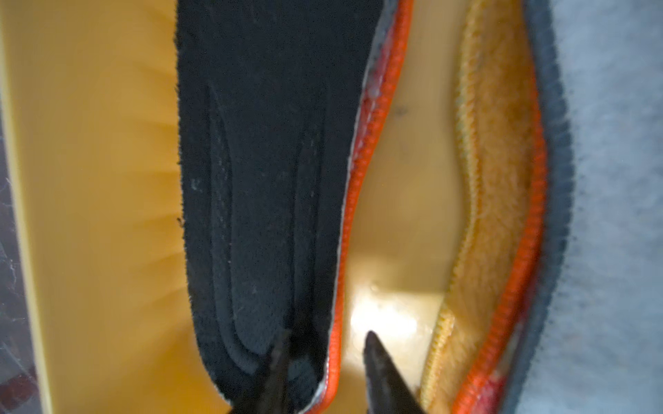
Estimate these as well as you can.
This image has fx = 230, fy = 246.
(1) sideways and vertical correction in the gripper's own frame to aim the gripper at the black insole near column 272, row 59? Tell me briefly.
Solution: Go 1.8 centimetres left and 9.5 centimetres up.
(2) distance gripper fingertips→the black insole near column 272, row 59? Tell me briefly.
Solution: Around 10.0 centimetres, I'd say.
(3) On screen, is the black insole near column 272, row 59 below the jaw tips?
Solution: No.
